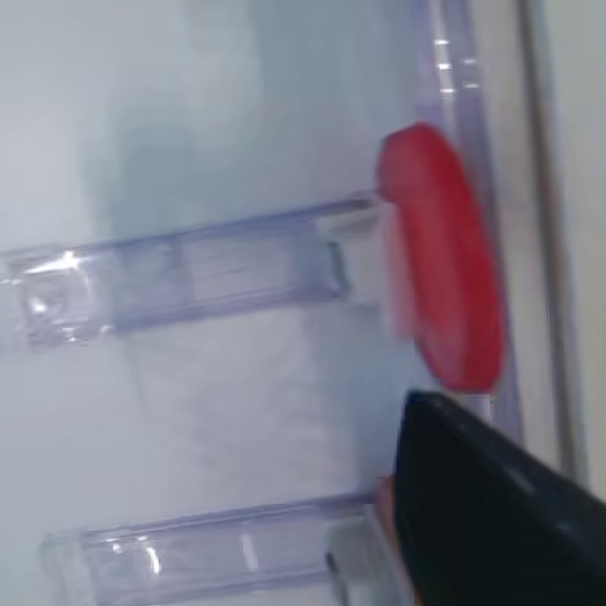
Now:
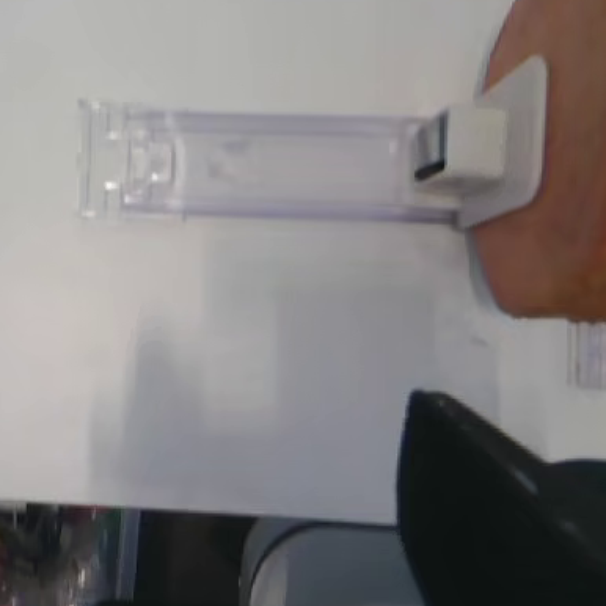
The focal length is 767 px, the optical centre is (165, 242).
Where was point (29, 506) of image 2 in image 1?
out of view
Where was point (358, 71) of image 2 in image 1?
[260, 475]
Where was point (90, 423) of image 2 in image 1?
out of view
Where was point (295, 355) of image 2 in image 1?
out of view
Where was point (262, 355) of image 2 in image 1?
out of view
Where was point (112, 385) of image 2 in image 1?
out of view
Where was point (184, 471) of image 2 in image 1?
out of view
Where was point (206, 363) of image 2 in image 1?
out of view
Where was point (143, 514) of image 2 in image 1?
out of view
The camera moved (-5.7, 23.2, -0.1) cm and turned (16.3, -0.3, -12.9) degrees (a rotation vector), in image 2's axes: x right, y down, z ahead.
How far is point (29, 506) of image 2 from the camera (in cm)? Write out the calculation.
In image 1: out of view, so can't triangulate
Estimated depth ≈ 24.8 cm
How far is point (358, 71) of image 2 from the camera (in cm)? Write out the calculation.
In image 1: (260, 475)
Lens distortion: small
Corrected for the turn = (260, 475) rotated by (-16.3, 0.3, 12.9) degrees = (189, 762)
Shift in y = 762 − 71 = 691 px
Pixels from centre = 762 − 242 = 520 px
Depth = (focal length × move down − pixels from centre × move ahead) ÷ shift = (767 × 23.2 − 520 × (-0.1)) ÷ 691 = (17794.4 − (-52)) ÷ 691 = 17846.4 ÷ 691 = 25.8 cm
